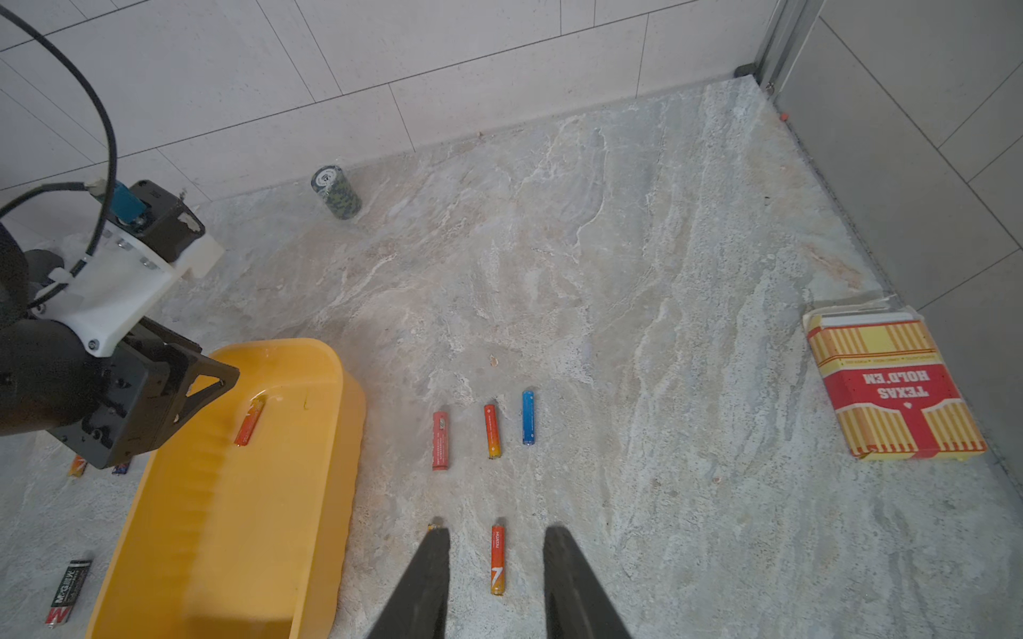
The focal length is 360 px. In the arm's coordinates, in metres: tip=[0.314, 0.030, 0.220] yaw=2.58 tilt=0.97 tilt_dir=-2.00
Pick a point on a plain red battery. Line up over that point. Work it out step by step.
Plain red battery: pixel (442, 422)
Where the gripper would land: (550, 545)
Error right in the picture ≈ -0.091 m
Error up in the picture ≈ 0.090 m
Picture right, in the arm's axes = (cos(yaw), sin(yaw)) = (cos(2.58), sin(2.58)) = (-0.846, 0.533)
Picture up, in the arm's axes = (-sin(yaw), cos(yaw)) = (-0.533, -0.846)
Move = error right × picture right + error up × picture up = -0.091 × (-0.846, 0.533) + 0.090 × (-0.533, -0.846) = (0.029, -0.125) m
New position = tip + move = (0.314, 0.030) + (0.029, -0.125) = (0.343, -0.095) m
Distance to move = √(0.029² + (-0.125)²) = 0.128 m
Already lined up (within 0.02 m)? 0.128 ≥ 0.02, so no
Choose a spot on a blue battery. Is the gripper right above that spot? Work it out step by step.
Blue battery: pixel (527, 395)
Where the gripper would land: (550, 545)
Error right in the picture ≈ -0.013 m
Error up in the picture ≈ 0.109 m
Picture right, in the arm's axes = (cos(yaw), sin(yaw)) = (cos(2.58), sin(2.58)) = (-0.846, 0.533)
Picture up, in the arm's axes = (-sin(yaw), cos(yaw)) = (-0.533, -0.846)
Move = error right × picture right + error up × picture up = -0.013 × (-0.846, 0.533) + 0.109 × (-0.533, -0.846) = (-0.047, -0.099) m
New position = tip + move = (0.314, 0.030) + (-0.047, -0.099) = (0.267, -0.069) m
Distance to move = √((-0.047)² + (-0.099)²) = 0.110 m
Lined up (within 0.02 m)? 0.110 ≥ 0.02, so no
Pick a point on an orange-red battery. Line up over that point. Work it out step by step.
Orange-red battery: pixel (488, 409)
Where the gripper would land: (550, 545)
Error right in the picture ≈ -0.048 m
Error up in the picture ≈ 0.099 m
Picture right, in the arm's axes = (cos(yaw), sin(yaw)) = (cos(2.58), sin(2.58)) = (-0.846, 0.533)
Picture up, in the arm's axes = (-sin(yaw), cos(yaw)) = (-0.533, -0.846)
Move = error right × picture right + error up × picture up = -0.048 × (-0.846, 0.533) + 0.099 × (-0.533, -0.846) = (-0.012, -0.109) m
New position = tip + move = (0.314, 0.030) + (-0.012, -0.109) = (0.302, -0.079) m
Distance to move = √((-0.012)² + (-0.109)²) = 0.110 m
Already lined up (within 0.02 m)? 0.110 ≥ 0.02, so no
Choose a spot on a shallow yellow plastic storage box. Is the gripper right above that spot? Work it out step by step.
Shallow yellow plastic storage box: pixel (229, 555)
Where the gripper would land: (550, 545)
Error right in the picture ≈ -0.287 m
Error up in the picture ≈ -0.009 m
Picture right, in the arm's axes = (cos(yaw), sin(yaw)) = (cos(2.58), sin(2.58)) = (-0.846, 0.533)
Picture up, in the arm's axes = (-sin(yaw), cos(yaw)) = (-0.533, -0.846)
Move = error right × picture right + error up × picture up = -0.287 × (-0.846, 0.533) + (-0.009) × (-0.533, -0.846) = (0.248, -0.145) m
New position = tip + move = (0.314, 0.030) + (0.248, -0.145) = (0.562, -0.115) m
Distance to move = √(0.248² + (-0.145)²) = 0.287 m
Lined up (within 0.02 m)? 0.287 ≥ 0.02, so no
